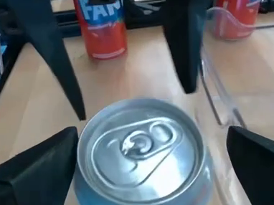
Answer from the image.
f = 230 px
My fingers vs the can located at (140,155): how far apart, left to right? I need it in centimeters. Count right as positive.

-0.8

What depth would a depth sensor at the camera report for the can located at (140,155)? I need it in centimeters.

9.7

